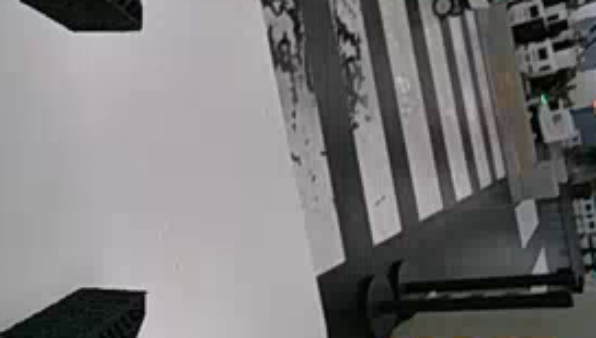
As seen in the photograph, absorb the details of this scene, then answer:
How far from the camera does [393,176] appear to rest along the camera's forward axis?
2843mm

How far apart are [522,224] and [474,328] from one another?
4482 millimetres

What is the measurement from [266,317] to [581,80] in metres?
15.59

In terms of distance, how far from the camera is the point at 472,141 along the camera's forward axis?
467.3 centimetres

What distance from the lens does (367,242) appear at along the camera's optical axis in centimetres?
242.7

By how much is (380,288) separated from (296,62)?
118.3 centimetres

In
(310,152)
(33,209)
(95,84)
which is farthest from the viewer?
(310,152)

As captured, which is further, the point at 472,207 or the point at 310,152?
the point at 472,207

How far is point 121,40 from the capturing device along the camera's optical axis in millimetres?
424

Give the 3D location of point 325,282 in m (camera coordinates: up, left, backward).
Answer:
(-0.481, -0.119, -2.038)

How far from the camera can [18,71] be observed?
346mm

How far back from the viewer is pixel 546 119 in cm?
810.9

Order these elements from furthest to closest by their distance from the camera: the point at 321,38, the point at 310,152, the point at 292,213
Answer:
the point at 321,38, the point at 310,152, the point at 292,213

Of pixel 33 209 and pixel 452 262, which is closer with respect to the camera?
pixel 33 209

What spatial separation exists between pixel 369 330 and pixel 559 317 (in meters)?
0.95

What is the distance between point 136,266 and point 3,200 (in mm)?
116

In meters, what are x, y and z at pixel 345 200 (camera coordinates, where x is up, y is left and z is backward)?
(-0.153, -0.230, -2.302)

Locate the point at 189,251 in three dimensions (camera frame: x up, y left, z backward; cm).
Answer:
(-7.6, 10.0, -45.0)

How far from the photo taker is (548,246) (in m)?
8.30

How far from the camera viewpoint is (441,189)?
3603 millimetres

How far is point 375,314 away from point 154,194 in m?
2.06

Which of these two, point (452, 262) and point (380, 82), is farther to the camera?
point (452, 262)

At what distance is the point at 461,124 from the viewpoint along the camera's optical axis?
4.40m
